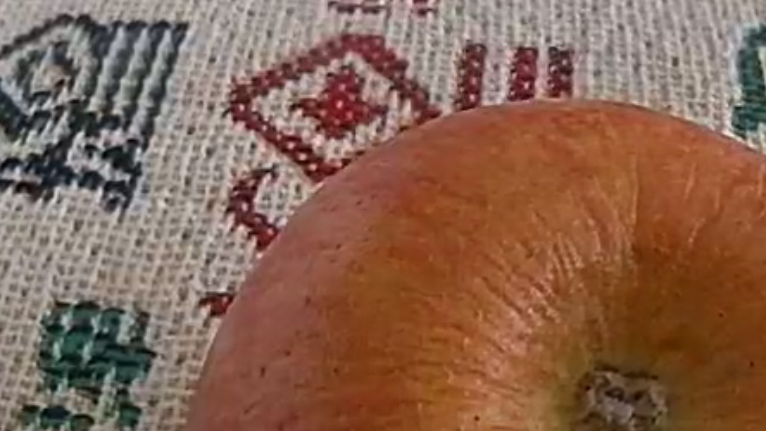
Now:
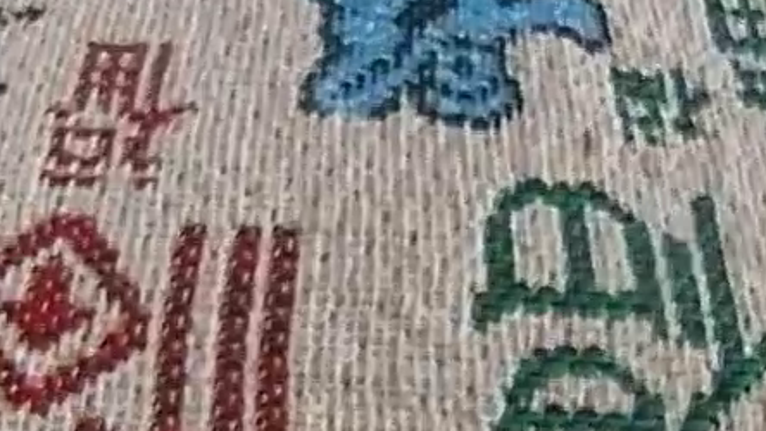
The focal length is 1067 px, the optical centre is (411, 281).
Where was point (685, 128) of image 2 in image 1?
out of view
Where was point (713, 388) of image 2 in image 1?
out of view
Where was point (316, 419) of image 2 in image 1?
hidden
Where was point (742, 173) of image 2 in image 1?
out of view
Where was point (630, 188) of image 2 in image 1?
out of view
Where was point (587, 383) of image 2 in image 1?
out of view
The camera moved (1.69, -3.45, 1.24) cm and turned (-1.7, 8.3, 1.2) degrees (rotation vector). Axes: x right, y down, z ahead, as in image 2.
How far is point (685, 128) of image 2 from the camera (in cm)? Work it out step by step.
In image 1: out of view, so can't triangulate
Depth ≈ 17.6 cm
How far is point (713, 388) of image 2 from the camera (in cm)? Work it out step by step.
In image 1: out of view, so can't triangulate
Depth ≈ 14.6 cm
